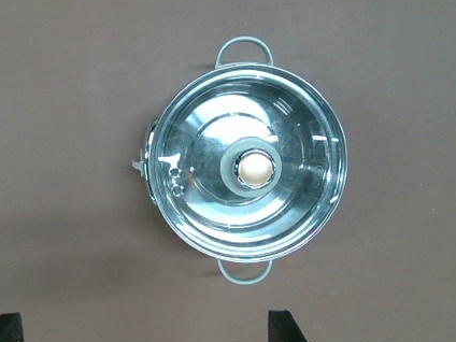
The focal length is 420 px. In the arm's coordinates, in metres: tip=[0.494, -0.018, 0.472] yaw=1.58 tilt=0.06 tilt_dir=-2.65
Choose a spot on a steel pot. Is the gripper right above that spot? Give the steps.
Steel pot: pixel (243, 162)
Going straight down, the gripper lands at: (170, 196)
Error right in the picture ≈ 0.082 m
Error up in the picture ≈ 0.044 m
Picture right, in the arm's axes = (cos(yaw), sin(yaw)) = (cos(1.58), sin(1.58)) = (-0.009, 1.000)
Picture up, in the arm's axes = (-sin(yaw), cos(yaw)) = (-1.000, -0.009)
Move = error right * picture right + error up * picture up = 0.082 * (-0.009, 1.000) + 0.044 * (-1.000, -0.009) = (-0.045, 0.082) m
Goal = tip + move = (0.494, -0.018) + (-0.045, 0.082) = (0.449, 0.064) m
Length of the move = sqrt((-0.045)^2 + 0.082^2) = 0.094 m
Lined up (within 0.02 m)? 0.094 >= 0.02, so no
